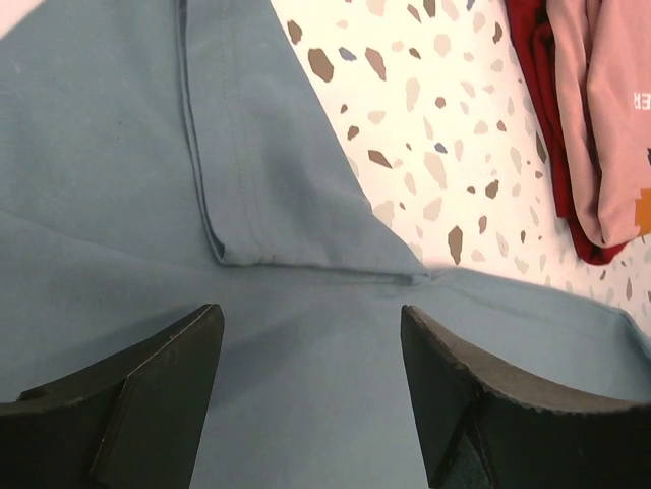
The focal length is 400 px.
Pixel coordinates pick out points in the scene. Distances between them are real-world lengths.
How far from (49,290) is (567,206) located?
1.162ft

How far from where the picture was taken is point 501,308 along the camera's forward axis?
28.1cm

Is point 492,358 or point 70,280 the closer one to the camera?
point 492,358

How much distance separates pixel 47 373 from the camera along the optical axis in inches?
5.50

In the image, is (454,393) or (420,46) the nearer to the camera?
(454,393)

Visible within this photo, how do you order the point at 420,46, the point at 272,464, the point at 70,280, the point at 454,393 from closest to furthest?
the point at 454,393
the point at 70,280
the point at 272,464
the point at 420,46

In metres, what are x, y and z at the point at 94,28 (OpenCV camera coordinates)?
(-0.094, -0.087, 0.155)

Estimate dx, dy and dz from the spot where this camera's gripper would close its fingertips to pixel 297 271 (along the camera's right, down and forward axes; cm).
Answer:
(-0.9, -1.3, 5.0)

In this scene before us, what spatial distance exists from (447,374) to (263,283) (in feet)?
0.368

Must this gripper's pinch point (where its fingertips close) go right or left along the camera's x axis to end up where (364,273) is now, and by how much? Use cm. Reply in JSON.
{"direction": "right", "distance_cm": 2.6}

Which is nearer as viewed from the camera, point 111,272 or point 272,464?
point 111,272

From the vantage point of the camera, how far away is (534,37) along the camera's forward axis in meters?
0.311

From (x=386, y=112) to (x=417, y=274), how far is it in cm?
9.9

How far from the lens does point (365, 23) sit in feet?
0.771

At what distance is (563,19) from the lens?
292mm

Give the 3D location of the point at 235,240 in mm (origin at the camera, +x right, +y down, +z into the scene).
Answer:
(-43, -3, 177)

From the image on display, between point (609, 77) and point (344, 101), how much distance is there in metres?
0.223

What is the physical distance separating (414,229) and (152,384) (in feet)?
0.601

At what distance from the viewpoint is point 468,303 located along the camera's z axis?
0.262 m

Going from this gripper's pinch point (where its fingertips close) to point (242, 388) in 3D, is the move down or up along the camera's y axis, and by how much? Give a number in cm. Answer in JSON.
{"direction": "down", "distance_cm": 3.9}

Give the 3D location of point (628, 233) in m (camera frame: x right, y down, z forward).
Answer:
(0.228, -0.011, 0.303)

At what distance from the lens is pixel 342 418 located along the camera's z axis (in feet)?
0.669

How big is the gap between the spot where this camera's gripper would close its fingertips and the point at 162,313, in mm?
63

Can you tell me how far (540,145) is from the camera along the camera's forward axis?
12.85 inches

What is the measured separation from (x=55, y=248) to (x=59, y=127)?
0.045m

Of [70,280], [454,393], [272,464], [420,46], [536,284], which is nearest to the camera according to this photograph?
[454,393]

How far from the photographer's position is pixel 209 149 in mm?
177
